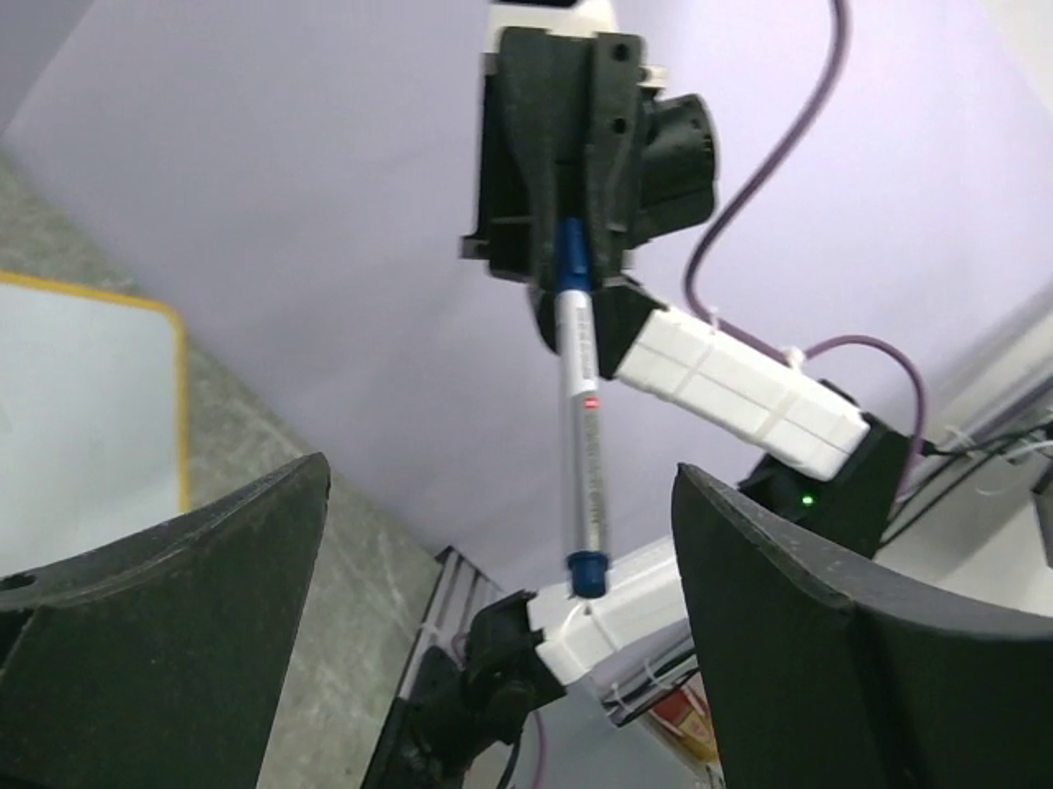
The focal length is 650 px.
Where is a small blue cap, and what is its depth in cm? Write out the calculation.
Pixel: (589, 566)
Edge pixels: (588, 551), (588, 599)
Apparent size = 599 - 551 = 48 px
True size ~ 1.0 cm
Depth = focal length * true size / apparent size = 650 * 1.0 / 48 = 13.5 cm
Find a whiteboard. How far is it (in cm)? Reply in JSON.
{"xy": [92, 403], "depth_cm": 38.4}
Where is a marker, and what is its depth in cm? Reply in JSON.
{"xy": [576, 329], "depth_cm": 18.8}
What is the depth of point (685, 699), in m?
0.906
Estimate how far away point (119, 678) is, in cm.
7.5
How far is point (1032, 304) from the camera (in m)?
0.756
